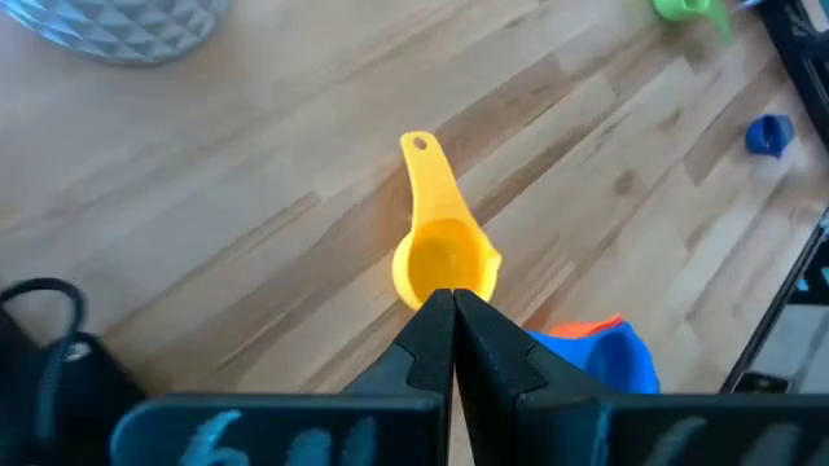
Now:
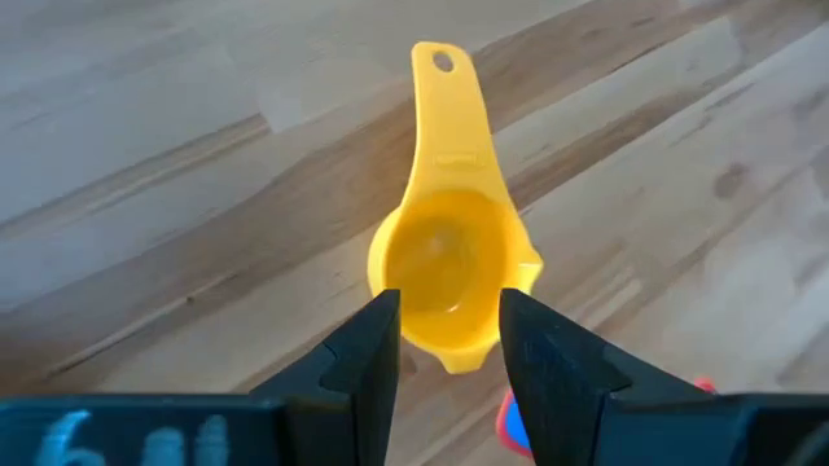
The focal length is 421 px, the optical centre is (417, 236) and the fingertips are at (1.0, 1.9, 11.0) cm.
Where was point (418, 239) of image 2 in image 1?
[423, 255]
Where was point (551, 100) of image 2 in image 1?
[490, 150]
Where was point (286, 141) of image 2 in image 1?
[331, 205]
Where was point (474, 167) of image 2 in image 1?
[449, 204]
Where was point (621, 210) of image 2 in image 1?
[551, 215]
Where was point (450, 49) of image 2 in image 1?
[423, 135]
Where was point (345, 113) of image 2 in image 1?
[362, 182]
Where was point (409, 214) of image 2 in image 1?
[416, 239]
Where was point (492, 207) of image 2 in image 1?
[464, 227]
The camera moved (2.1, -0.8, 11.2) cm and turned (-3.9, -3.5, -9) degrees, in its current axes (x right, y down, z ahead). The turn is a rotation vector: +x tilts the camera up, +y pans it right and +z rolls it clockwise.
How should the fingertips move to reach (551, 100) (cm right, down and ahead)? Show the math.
Same point in image 1: (490, 150)
Lens distortion: small
With the camera's turn undone = (490, 150) rotated by (3.9, 3.5, 9) degrees = (533, 133)
Parallax in y = 133 - 100 = 33 px
Pixels from centre = 133 - 236 = -103 px
Depth = (focal length * move down - pixels from centre * move ahead) / parallax = (421 * (-0.8) - (-103) * 11.2) / 33 = (-336.8 - (-1153.6)) / 33 = 816.8 / 33 = 24.8 cm
Right of the camera = (x - centre x) * depth / focal length = (551 - 417) * 24.8 / 421 = 7.9 cm
Down from the camera = (y - centre y) * depth / focal length = (100 - 236) * 24.8 / 421 = -8.0 cm
From the fingertips = (right, down, depth) - fingertips = (7.9, -8.0, 24.8) - (1.0, 1.9, 11.0) = (6.9, -9.9, 13.8) cm
Would the fingertips close on that exact spot? no
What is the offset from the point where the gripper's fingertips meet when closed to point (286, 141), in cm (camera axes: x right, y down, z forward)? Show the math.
Same point in image 1: (331, 205)
Lens distortion: small
With the camera's turn undone = (331, 205) rotated by (3.9, 3.5, 9) degrees = (365, 165)
Parallax in x = 365 - 286 = 79 px
Pixels from centre = 365 - 417 = -52 px
Depth = (focal length * move right - pixels from centre * move ahead) / parallax = (421 * 2.1 - (-52) * 11.2) / 79 = (884.1 - (-582.4)) / 79 = 1466.5 / 79 = 18.6 cm
Right of the camera = (x - centre x) * depth / focal length = (286 - 417) * 18.6 / 421 = -5.8 cm
Down from the camera = (y - centre y) * depth / focal length = (141 - 236) * 18.6 / 421 = -4.2 cm
From the fingertips = (right, down, depth) - fingertips = (-5.8, -4.2, 18.6) - (1.0, 1.9, 11.0) = (-6.8, -6.1, 7.6) cm
Would the fingertips close on that exact spot? no
